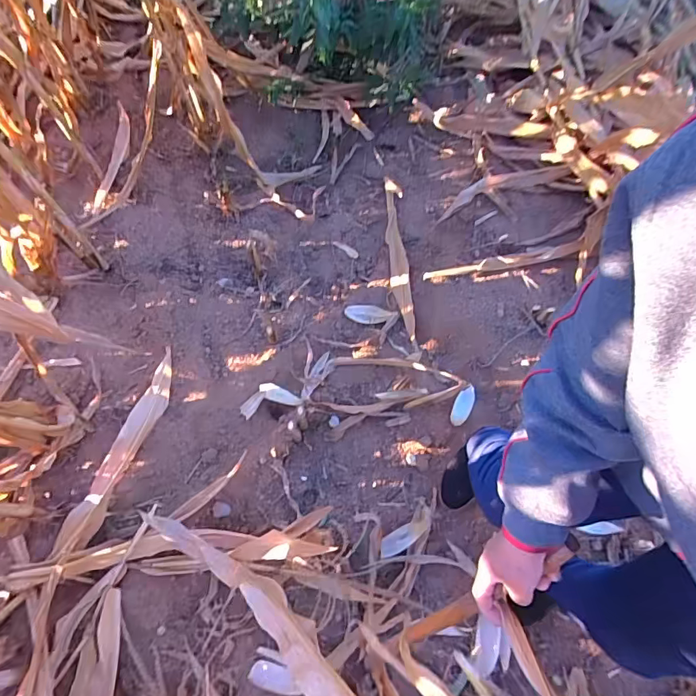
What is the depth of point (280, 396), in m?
1.245
